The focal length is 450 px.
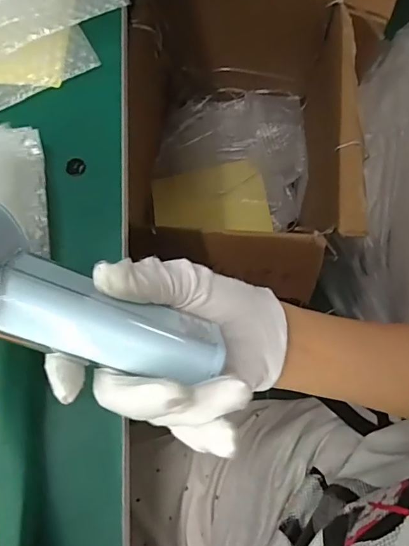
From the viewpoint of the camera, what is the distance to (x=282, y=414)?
1.567 ft

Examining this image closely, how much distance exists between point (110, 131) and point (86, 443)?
0.781 feet

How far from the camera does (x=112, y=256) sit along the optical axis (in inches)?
13.50

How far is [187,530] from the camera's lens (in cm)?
43.0

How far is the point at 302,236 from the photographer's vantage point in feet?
2.248

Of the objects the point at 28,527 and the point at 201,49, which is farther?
the point at 201,49

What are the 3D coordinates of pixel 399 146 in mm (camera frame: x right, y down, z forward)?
(390, -253, 894)

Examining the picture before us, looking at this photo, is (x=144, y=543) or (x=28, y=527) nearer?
(x=28, y=527)

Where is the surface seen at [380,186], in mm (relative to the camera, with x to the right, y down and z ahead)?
(362, -177, 918)

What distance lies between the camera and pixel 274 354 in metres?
0.251

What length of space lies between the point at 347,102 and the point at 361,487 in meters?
0.601

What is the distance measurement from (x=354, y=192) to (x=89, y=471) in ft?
1.849

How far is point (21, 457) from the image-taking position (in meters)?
0.307

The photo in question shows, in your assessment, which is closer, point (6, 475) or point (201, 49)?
point (6, 475)

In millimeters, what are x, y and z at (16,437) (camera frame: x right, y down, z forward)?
(-125, 109, 308)

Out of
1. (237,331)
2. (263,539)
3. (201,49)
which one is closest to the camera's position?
(237,331)

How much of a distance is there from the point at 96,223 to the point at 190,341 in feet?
0.584

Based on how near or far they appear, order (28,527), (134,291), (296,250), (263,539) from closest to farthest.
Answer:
(134,291)
(28,527)
(263,539)
(296,250)

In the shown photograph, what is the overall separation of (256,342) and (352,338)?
0.084 metres

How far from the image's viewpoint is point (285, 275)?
0.757 meters

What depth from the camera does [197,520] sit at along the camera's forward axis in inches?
16.93

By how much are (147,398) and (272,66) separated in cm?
98.7

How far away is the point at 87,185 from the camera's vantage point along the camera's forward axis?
0.360 m
